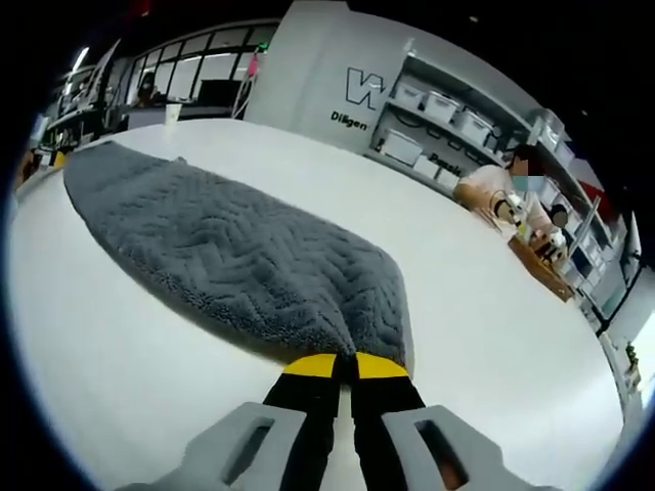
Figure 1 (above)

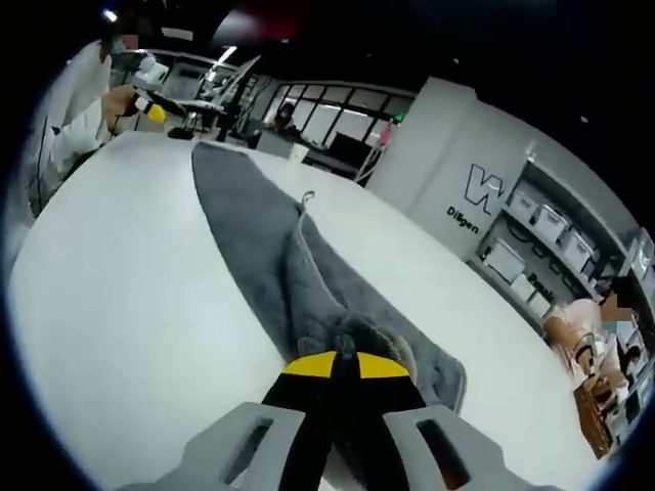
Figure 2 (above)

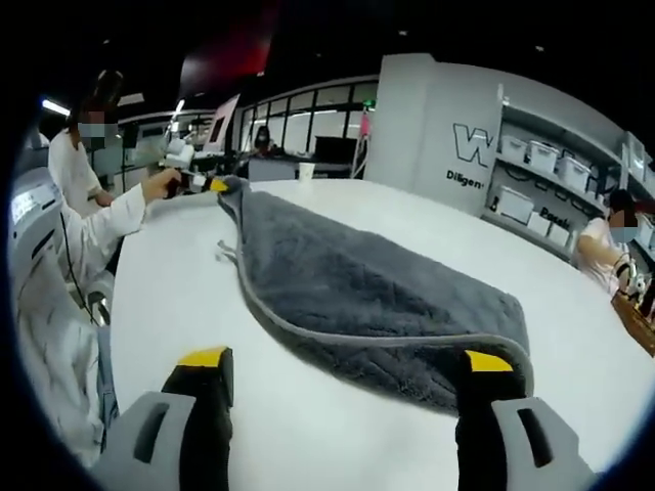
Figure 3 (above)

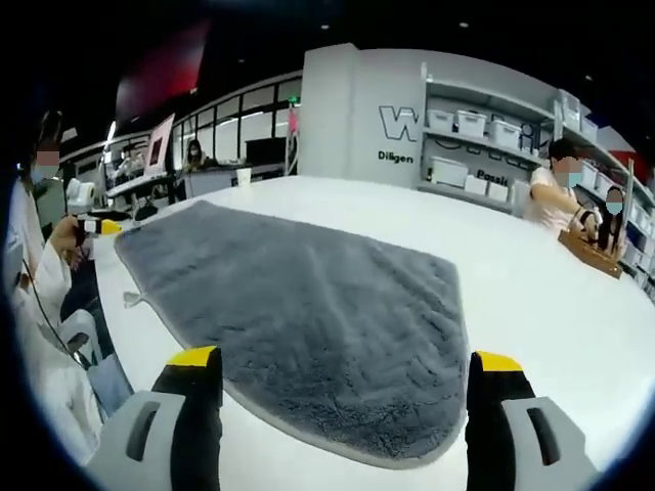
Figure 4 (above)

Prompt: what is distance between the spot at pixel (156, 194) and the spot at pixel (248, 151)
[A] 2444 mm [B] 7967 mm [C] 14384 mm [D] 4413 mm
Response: A

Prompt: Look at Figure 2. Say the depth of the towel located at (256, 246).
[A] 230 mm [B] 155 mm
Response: A

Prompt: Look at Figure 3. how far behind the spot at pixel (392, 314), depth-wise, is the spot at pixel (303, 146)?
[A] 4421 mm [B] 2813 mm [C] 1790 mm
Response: A

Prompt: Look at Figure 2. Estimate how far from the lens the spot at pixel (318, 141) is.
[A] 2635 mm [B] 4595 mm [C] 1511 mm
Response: B

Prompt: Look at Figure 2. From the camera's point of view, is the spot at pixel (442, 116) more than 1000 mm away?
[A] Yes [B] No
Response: A

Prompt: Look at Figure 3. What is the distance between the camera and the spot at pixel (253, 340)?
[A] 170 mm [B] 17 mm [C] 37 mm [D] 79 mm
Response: A

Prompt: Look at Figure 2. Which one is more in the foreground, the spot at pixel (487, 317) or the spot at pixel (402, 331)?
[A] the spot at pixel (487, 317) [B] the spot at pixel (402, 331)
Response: B

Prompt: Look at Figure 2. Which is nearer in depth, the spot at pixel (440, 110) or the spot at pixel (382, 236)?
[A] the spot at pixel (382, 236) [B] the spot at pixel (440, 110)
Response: A

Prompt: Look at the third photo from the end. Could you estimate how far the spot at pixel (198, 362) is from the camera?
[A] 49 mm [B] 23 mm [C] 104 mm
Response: C

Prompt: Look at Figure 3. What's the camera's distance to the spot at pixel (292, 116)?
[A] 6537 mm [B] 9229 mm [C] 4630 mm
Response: C

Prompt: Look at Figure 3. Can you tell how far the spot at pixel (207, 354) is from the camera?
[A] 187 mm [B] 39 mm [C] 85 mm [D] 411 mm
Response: C

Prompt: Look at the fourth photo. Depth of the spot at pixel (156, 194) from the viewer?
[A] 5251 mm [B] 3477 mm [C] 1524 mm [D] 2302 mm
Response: B

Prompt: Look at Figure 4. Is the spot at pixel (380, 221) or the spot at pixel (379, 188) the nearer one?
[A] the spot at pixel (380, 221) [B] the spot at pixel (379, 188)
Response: A

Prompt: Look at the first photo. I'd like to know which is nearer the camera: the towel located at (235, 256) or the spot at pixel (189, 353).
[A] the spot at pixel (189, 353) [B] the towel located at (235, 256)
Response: A

